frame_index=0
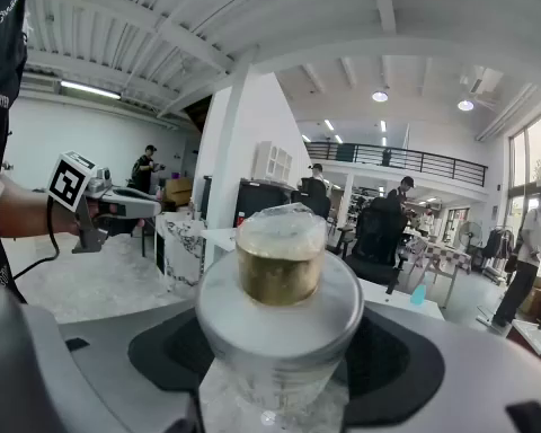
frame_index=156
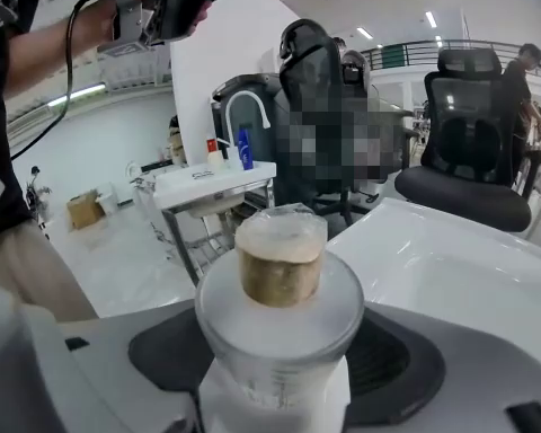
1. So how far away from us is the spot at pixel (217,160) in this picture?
approximately 1.06 m
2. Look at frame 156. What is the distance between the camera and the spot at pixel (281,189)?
approximately 1.27 m
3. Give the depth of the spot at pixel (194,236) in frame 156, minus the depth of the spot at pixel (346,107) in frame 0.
-4.52 m
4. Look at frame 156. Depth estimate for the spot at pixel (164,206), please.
approximately 0.53 m
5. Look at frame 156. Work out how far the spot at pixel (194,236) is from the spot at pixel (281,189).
approximately 1.00 m
